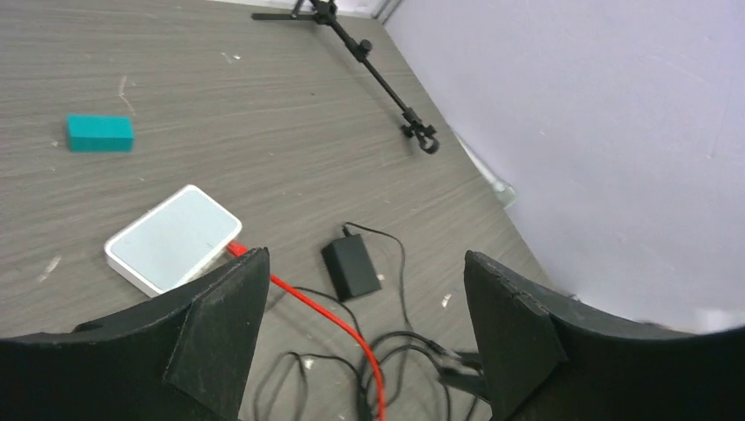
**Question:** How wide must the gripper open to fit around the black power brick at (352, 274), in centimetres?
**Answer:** 5.2 centimetres, roughly.

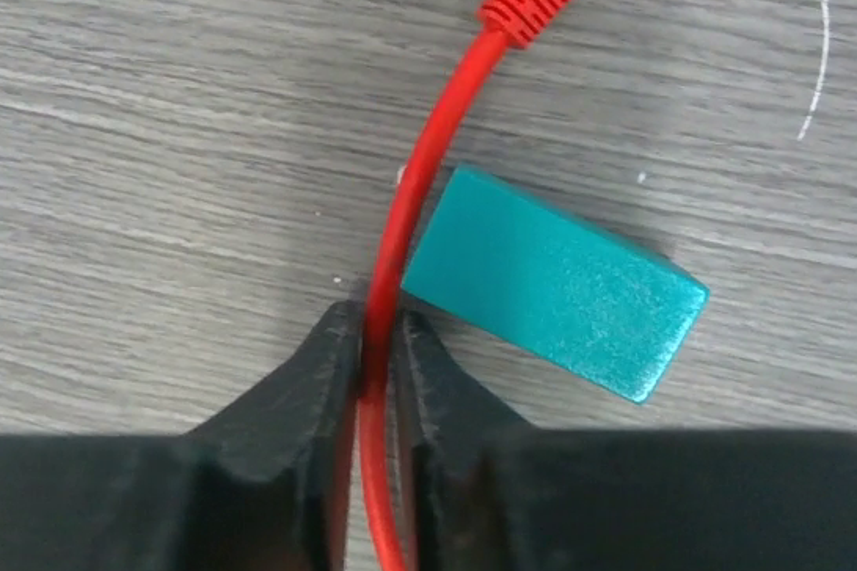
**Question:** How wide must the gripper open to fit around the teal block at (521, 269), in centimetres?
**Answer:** 2.5 centimetres, roughly.

